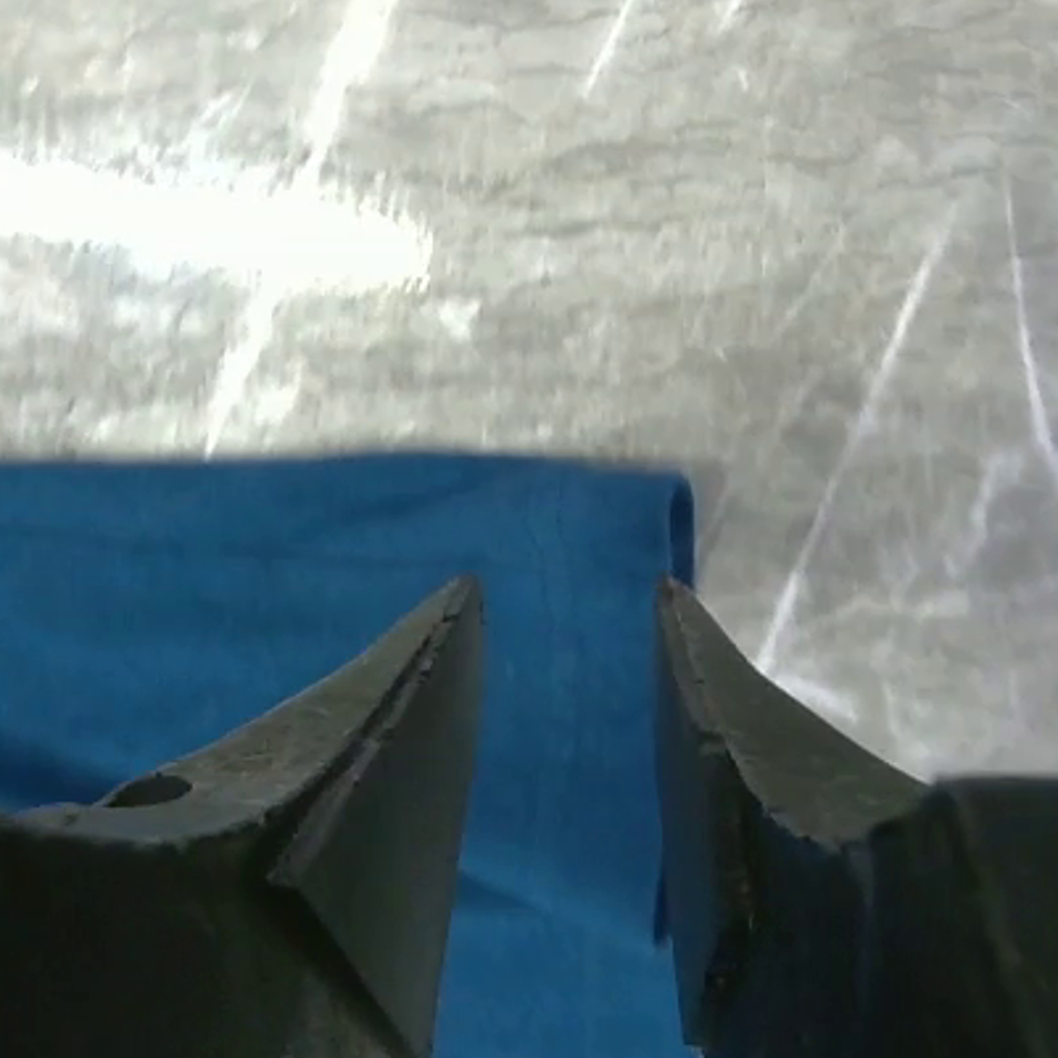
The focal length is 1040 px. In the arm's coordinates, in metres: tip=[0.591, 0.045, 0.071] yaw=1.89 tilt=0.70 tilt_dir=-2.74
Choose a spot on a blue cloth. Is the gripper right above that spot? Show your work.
Blue cloth: at (25, 631)
Going straight down, the gripper lands at: (594, 525)
Gap right in the image ≈ -0.120 m
Gap up in the image ≈ -0.025 m
Image right, in the arm's axes = (cos(yaw), sin(yaw)) = (cos(1.89), sin(1.89)) = (-0.314, 0.949)
Image up, in the arm's axes = (-sin(yaw), cos(yaw)) = (-0.949, -0.314)
Move = gap right × image right + gap up × image up = -0.120 × (-0.314, 0.949) + (-0.025) × (-0.949, -0.314) = (0.061, -0.106) m
Goal = tip + move = (0.591, 0.045) + (0.061, -0.106) = (0.652, -0.061) m
Length of the move = √(0.061² + (-0.106)²) = 0.122 m
Lined up (within 0.02 m)? 0.122 ≥ 0.02, so no
